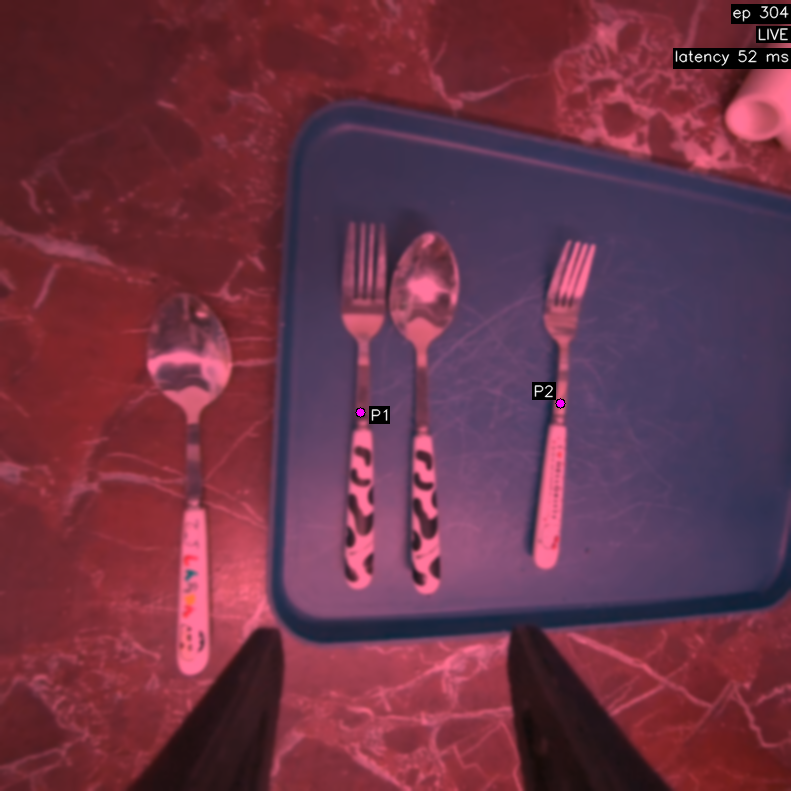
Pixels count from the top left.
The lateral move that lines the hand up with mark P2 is 0.10m right.
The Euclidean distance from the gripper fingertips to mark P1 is 0.15m.
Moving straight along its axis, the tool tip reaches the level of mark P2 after 0.17m.
